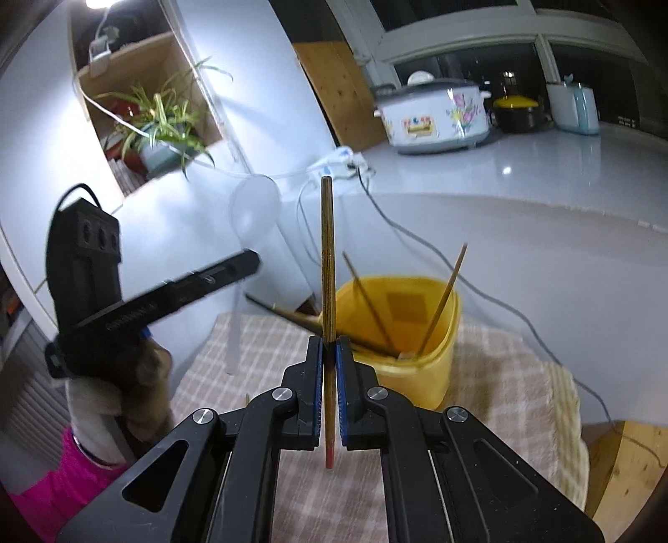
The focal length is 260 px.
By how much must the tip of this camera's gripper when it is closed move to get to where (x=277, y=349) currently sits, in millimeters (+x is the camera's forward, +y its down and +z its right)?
(331, 99, -97)

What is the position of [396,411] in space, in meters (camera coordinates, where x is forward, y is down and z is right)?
(0.068, 0.040, 0.020)

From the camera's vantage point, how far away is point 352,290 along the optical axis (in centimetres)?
30.5

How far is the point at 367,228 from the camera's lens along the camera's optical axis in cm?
46.0

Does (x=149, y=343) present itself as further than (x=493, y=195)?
No

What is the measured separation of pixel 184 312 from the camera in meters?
0.540

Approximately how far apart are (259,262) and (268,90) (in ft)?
2.057

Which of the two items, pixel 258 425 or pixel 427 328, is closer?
pixel 258 425

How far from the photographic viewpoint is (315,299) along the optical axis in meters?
0.826

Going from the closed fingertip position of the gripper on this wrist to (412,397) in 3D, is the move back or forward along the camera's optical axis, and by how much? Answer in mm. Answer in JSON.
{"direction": "forward", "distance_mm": 109}

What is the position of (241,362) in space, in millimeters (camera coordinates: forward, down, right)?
(464, 166, -173)

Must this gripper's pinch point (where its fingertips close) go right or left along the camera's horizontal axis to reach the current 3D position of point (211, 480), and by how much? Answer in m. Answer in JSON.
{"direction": "left", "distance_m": 0.032}

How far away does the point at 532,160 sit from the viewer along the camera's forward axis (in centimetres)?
30.7

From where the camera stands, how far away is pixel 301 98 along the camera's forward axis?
2.027ft

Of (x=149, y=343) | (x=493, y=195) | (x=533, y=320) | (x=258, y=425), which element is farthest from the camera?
(x=533, y=320)

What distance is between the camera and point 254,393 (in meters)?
0.393

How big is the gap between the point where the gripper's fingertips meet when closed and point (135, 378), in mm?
140

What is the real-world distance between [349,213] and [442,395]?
1.130ft

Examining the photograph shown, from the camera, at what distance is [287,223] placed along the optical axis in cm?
63.8

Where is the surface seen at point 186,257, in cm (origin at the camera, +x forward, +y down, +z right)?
(52.4, -4.4, -32.8)

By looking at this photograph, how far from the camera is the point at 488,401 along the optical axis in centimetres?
23.9

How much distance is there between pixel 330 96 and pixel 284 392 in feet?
2.775

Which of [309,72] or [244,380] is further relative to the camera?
[309,72]

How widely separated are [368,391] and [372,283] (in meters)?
0.229

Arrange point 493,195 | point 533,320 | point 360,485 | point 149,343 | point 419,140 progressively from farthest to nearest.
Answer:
point 419,140 > point 533,320 > point 493,195 > point 360,485 > point 149,343

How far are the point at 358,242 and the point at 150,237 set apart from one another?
1.466 ft

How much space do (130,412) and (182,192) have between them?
497 mm
